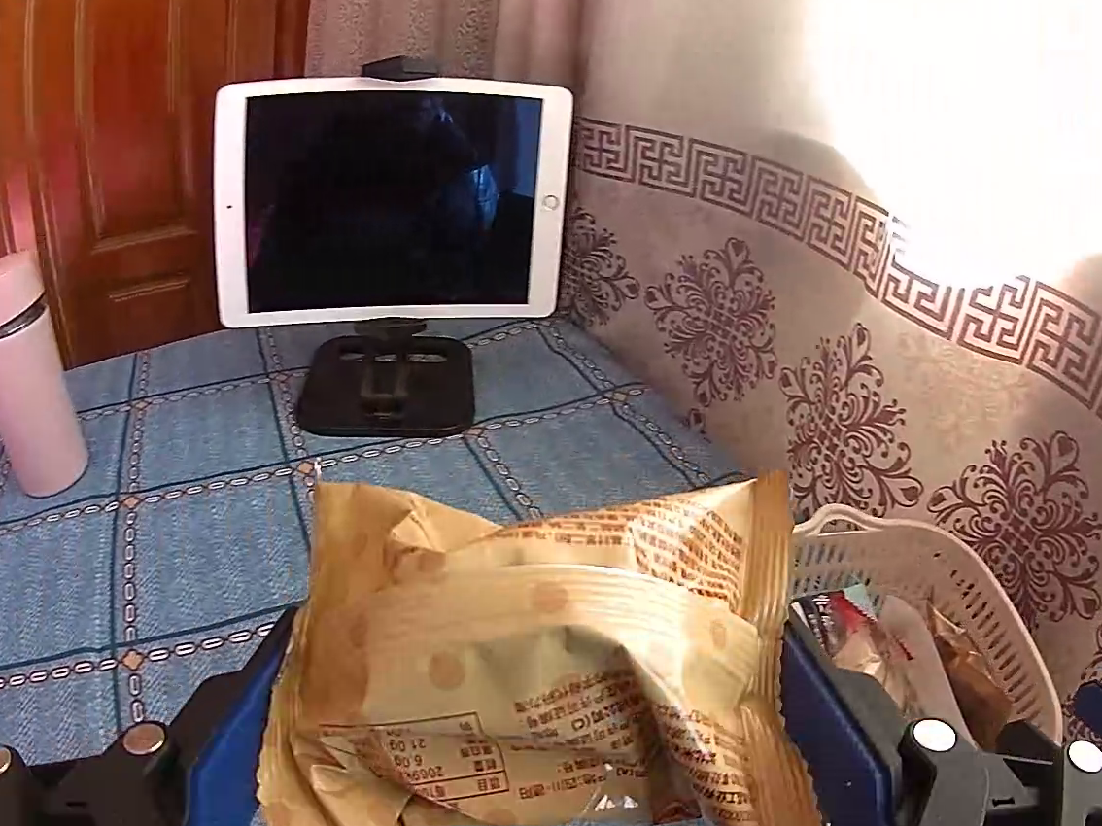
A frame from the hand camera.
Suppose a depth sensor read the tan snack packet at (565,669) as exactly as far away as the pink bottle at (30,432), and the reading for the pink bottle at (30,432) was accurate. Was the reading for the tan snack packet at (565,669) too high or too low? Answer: too high
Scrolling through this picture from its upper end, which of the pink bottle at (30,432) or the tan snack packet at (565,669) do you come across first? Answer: the pink bottle
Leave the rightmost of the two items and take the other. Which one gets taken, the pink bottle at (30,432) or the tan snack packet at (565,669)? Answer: the pink bottle
